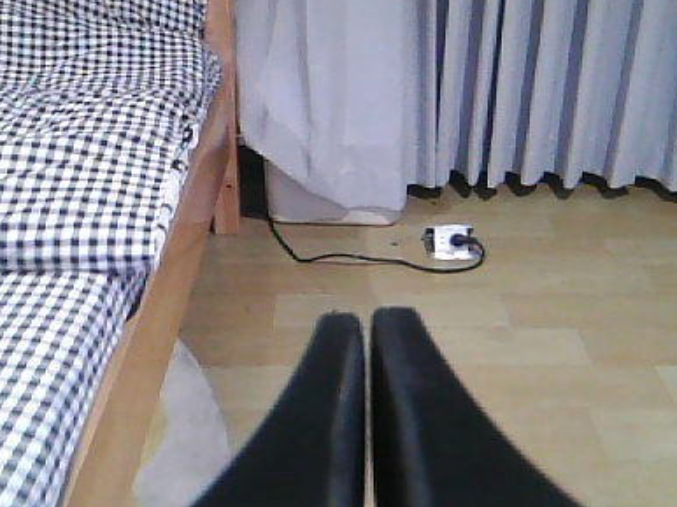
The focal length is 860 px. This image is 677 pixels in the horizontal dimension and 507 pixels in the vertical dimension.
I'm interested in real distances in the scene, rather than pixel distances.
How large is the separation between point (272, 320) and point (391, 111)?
567 mm

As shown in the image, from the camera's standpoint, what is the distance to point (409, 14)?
6.488 ft

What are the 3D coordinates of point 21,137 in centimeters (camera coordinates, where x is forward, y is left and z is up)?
(113.4, 41.1, 15.1)

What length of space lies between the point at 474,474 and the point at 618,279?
6.451 ft

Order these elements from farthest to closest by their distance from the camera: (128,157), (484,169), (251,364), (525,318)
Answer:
(484,169), (525,318), (251,364), (128,157)

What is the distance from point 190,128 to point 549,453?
2.585ft

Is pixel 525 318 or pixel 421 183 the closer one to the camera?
pixel 525 318

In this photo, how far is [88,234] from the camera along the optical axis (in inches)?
40.20

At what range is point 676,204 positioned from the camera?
2.27 m

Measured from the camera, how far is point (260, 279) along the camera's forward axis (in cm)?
192.8

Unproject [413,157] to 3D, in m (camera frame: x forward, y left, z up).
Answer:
(2.204, -0.192, 0.246)

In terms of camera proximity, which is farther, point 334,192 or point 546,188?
point 546,188

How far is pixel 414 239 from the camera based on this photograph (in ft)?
6.87

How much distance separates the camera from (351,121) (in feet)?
6.59

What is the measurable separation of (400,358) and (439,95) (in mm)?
2094

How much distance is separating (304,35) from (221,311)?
628 millimetres

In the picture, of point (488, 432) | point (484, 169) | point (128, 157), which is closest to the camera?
point (488, 432)

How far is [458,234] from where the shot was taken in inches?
81.06

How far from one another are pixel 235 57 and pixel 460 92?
1.908 ft

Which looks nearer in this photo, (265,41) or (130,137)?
(130,137)

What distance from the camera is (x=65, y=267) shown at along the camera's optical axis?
3.350 ft

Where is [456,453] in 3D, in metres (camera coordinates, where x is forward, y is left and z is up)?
(0.083, -0.011, -0.018)

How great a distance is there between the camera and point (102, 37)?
1.64 metres
